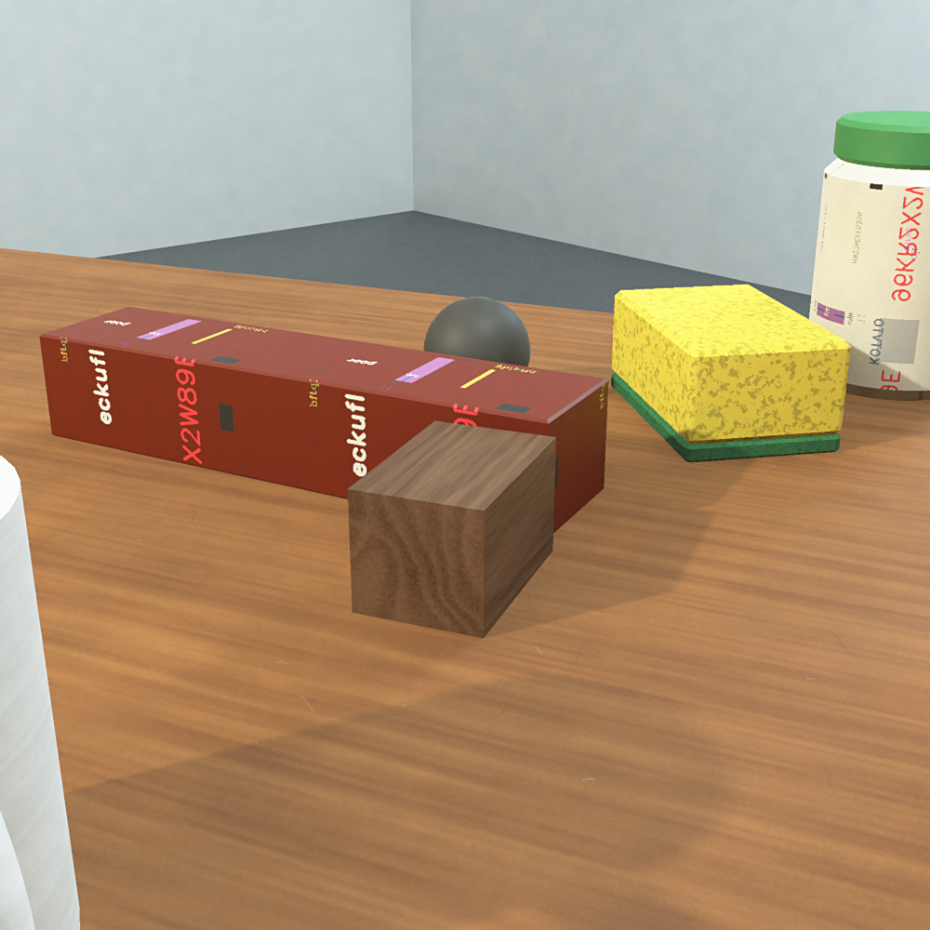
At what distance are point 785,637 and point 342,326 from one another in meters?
0.318

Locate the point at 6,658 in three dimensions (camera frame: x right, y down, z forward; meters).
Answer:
(-0.065, 0.028, 0.180)

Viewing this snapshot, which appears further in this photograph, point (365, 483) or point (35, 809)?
point (365, 483)

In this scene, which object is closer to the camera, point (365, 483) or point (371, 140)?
point (365, 483)

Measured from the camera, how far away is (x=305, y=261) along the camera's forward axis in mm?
3606

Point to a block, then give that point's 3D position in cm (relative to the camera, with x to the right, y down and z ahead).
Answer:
(452, 526), at (-0.3, 1.5, 30.0)

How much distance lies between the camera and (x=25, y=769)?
18.8 cm

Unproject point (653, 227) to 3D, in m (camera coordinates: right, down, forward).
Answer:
(0.534, -0.673, 3.576)

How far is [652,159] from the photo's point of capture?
11.548ft

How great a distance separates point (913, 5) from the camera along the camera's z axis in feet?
9.321

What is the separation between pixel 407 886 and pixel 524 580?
0.120 metres

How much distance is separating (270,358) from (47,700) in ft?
0.704

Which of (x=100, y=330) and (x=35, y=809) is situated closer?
(x=35, y=809)

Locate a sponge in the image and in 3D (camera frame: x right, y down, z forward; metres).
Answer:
(728,372), at (0.085, -0.030, 0.407)

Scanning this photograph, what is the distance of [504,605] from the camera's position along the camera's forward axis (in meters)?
0.320

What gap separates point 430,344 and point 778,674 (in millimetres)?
209

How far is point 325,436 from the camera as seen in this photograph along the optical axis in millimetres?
384

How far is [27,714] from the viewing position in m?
0.187

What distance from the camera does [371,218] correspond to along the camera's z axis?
13.919 ft
